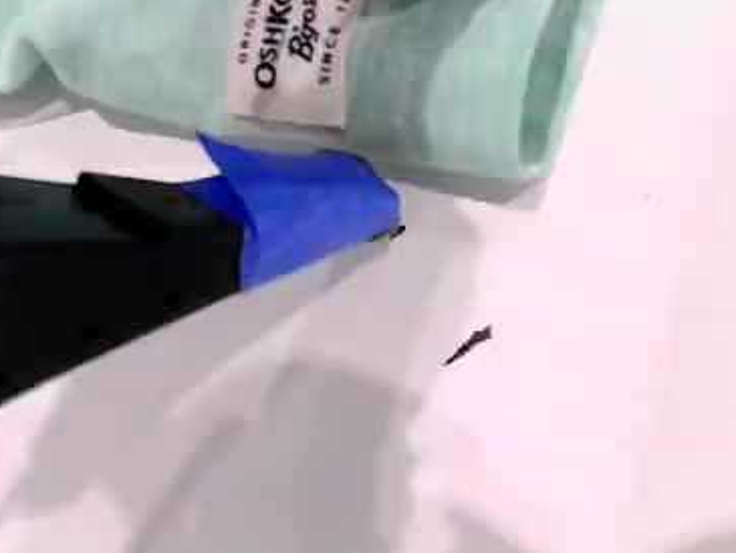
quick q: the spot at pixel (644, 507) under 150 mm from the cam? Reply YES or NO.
YES
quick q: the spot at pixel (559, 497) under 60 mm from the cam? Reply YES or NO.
NO
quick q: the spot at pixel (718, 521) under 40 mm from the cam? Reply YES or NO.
NO
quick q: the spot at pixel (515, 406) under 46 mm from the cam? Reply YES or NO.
NO
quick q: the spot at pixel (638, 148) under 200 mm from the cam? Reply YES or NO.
YES
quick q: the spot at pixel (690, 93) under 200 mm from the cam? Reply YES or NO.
YES
